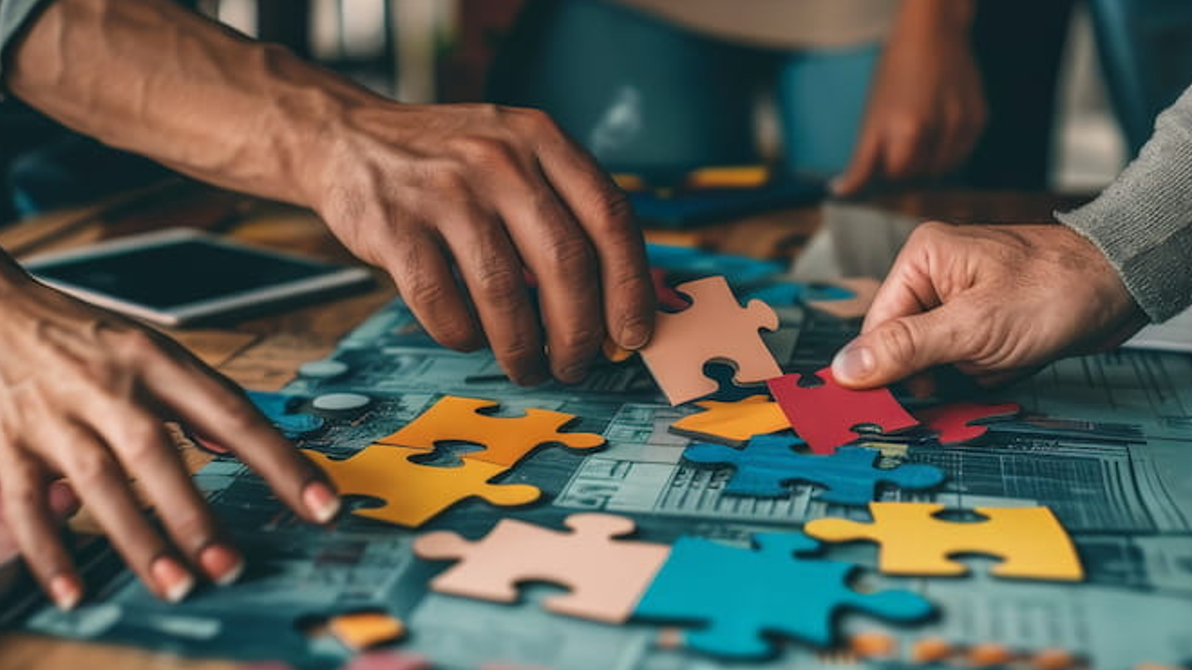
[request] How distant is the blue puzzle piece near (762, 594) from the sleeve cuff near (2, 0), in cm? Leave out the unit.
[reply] 48.9
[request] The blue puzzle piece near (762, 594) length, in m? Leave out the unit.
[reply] 0.092
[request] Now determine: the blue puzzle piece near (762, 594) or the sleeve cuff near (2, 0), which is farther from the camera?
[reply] sleeve cuff
